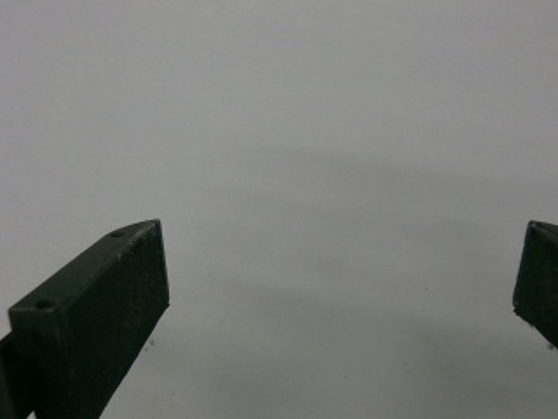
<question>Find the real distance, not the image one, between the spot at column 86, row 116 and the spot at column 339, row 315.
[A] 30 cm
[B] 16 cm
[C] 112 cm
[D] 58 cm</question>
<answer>[B]</answer>
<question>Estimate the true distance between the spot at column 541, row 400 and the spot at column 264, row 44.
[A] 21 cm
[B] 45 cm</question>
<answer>[A]</answer>
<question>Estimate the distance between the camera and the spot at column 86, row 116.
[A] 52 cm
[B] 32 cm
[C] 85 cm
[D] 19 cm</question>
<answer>[D]</answer>
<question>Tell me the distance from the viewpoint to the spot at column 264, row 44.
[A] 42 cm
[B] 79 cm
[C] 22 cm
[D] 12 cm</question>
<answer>[C]</answer>
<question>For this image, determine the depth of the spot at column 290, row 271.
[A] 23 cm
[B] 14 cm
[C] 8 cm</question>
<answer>[B]</answer>
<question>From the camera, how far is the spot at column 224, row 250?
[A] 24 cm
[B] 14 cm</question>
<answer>[B]</answer>
